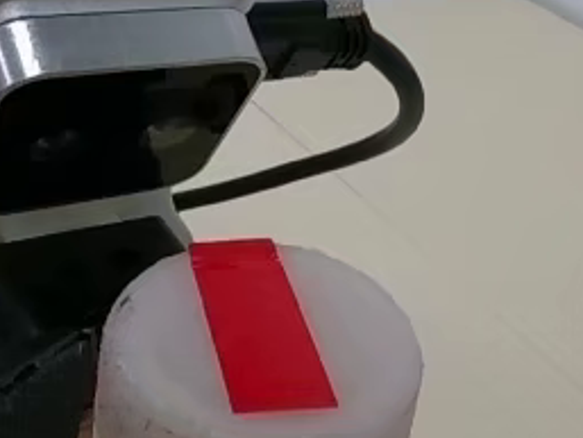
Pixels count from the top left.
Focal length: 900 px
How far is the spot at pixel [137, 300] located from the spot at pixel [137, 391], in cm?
That's roughly 1.7 centimetres.
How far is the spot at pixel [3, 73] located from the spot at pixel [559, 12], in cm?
That's roughly 78.4 centimetres.
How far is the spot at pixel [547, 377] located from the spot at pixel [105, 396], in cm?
That's roughly 30.1 centimetres.
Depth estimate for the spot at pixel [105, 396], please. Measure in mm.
106 millimetres.
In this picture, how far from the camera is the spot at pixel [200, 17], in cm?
Estimated at 13.2 centimetres.
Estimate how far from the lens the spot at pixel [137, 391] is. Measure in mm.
Close to 102 millimetres.
